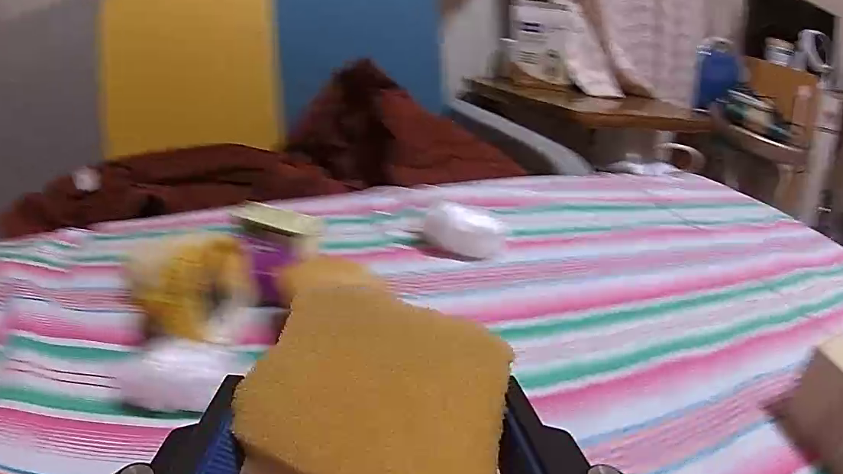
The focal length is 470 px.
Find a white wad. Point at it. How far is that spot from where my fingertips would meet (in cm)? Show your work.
Where the fingertips would meet: at (371, 388), depth ≈ 12.9 cm
White wad: at (463, 230), depth ≈ 35.8 cm
Forward = object depth − fingertip depth = 35.8 − 12.9 = 22.9 cm
Right of the fingertips ≈ 7.4 cm
Down from the fingertips ≈ -5.9 cm
Total distance = √(forward² + right² + down²) = √(22.9² + 7.4² + (-5.9)²) = 24.8 cm
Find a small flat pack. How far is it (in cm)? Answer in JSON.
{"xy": [280, 222], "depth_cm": 36.1}
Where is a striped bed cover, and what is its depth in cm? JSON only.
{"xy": [647, 306], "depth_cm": 30.0}
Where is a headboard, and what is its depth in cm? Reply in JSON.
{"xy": [196, 54], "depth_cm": 86.2}
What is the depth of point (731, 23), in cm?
139.6
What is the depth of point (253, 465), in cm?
9.9
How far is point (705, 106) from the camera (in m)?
1.410
